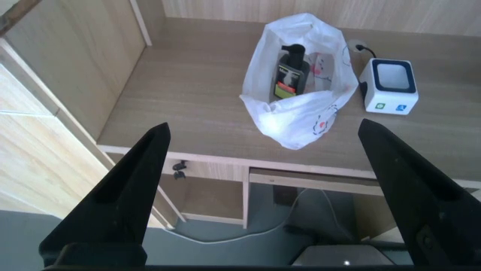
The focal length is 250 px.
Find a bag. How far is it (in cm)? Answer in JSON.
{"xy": [301, 112], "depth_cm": 43.6}
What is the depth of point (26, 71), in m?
0.353
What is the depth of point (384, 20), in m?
0.698
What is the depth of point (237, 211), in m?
1.030
